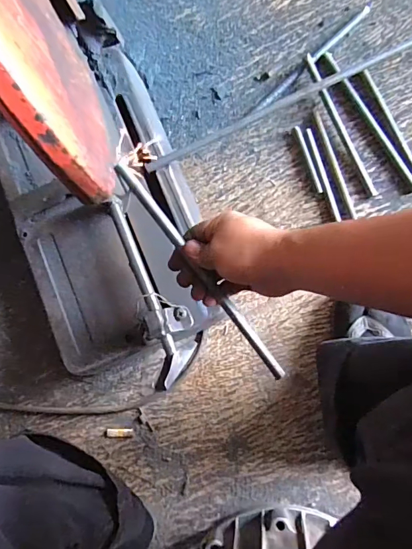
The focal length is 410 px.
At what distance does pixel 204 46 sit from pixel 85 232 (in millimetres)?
368

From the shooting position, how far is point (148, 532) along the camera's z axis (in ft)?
1.947

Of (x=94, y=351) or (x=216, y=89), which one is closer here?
(x=94, y=351)

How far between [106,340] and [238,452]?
0.253m

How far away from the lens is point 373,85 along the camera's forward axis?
0.619 metres

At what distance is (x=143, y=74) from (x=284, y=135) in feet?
0.837

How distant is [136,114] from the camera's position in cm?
60.6

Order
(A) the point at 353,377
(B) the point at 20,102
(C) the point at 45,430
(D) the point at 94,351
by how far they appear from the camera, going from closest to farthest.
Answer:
1. (B) the point at 20,102
2. (A) the point at 353,377
3. (D) the point at 94,351
4. (C) the point at 45,430

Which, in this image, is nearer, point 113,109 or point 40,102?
point 40,102

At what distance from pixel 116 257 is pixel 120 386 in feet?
0.670

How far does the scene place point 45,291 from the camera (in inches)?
23.89

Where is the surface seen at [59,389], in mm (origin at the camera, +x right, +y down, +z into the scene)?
(-229, 180, 654)

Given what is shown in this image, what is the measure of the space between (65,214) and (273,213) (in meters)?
0.309

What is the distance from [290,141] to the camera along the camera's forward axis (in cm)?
64.2

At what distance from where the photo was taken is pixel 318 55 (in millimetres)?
640

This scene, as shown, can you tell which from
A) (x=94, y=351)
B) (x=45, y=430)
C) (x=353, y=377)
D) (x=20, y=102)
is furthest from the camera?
(x=45, y=430)

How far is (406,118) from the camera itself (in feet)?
2.032

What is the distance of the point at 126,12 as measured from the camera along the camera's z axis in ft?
2.328

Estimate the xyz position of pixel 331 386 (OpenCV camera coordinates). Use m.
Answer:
(0.138, 0.123, 0.451)

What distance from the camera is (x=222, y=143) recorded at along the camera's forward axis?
0.657 metres

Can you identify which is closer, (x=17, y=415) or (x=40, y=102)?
(x=40, y=102)

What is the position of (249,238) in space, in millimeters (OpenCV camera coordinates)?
(37, -30, 349)

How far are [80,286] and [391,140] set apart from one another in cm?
50.6
